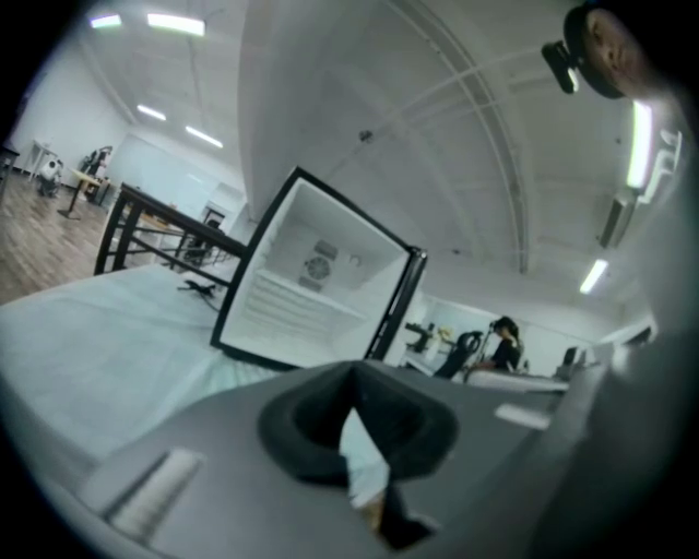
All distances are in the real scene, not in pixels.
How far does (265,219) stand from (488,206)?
3.615 meters

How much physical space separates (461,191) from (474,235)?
1.292 meters

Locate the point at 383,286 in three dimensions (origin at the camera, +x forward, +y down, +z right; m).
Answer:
(0.499, 0.022, 0.102)

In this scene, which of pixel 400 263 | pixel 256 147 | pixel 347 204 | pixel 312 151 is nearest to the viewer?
pixel 347 204

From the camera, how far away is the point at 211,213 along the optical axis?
3.523 metres

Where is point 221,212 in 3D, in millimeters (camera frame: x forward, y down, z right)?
(3645, -1853, -3563)

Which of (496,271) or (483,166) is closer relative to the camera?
(483,166)

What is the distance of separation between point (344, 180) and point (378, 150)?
1024 mm

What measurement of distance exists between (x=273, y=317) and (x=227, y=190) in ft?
16.731

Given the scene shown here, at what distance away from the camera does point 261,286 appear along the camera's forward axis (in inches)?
19.50

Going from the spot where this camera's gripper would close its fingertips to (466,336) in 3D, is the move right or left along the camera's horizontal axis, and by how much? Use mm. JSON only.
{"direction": "right", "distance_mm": 726}

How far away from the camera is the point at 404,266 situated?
0.471 metres

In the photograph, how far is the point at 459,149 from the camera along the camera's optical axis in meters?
1.709

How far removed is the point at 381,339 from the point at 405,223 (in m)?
3.959

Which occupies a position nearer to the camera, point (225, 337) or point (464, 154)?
point (225, 337)

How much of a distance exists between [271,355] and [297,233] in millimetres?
381

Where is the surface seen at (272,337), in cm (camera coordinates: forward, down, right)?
(41.7, 16.3, -21.7)

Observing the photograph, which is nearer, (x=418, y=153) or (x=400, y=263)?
(x=400, y=263)

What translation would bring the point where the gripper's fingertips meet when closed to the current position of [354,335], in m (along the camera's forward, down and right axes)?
(0.391, 0.124, 0.003)

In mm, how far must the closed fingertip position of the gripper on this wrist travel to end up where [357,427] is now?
319

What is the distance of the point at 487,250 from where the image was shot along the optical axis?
133.89 inches

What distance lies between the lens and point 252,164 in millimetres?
2018

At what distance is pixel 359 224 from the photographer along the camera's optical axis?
415 millimetres

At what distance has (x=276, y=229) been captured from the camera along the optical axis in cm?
39.5

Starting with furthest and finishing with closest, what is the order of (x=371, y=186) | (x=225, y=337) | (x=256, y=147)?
1. (x=371, y=186)
2. (x=256, y=147)
3. (x=225, y=337)

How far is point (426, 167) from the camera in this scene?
2.256m

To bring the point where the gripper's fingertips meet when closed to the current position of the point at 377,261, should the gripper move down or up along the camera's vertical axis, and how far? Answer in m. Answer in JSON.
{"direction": "up", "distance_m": 0.117}
